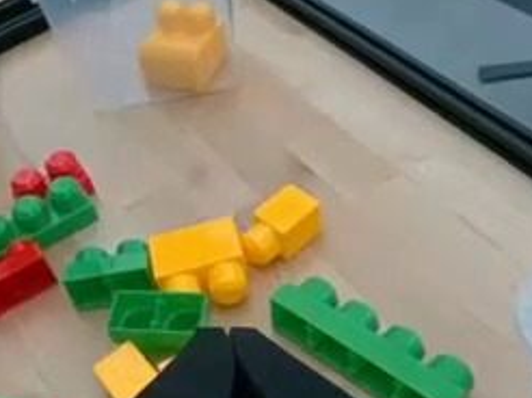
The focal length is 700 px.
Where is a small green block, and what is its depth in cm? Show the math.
Position in the image: (102, 271)
Edge pixels: (63, 284), (150, 266)
Size in the image = √((150 - 63)² + (284 - 266)²) = 89 px
Physical size ≈ 6.5 cm
Distance from the camera = focal length · physical size / size in the image = 700 · 6.5 / 89 = 51.1 cm
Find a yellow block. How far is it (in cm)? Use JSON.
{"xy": [126, 373], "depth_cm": 43.8}
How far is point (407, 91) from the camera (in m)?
0.588
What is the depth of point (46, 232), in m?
0.560
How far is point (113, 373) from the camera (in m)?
0.441
